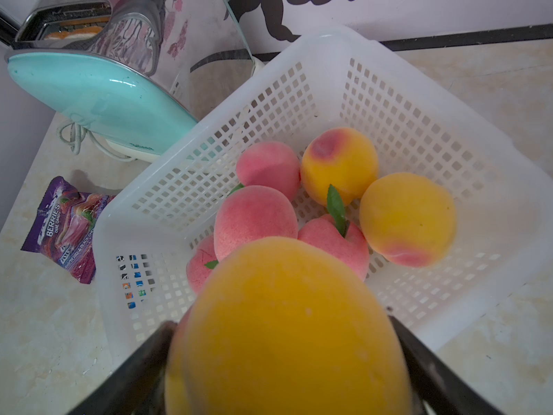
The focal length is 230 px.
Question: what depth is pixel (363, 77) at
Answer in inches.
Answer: 9.2 in

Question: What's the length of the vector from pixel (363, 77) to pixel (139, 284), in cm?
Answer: 31.7 cm

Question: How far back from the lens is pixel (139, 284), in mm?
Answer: 263 mm

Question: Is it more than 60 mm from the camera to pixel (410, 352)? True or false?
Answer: True

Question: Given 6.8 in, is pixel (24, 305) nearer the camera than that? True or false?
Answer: False

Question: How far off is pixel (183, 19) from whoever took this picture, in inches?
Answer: 9.6 in

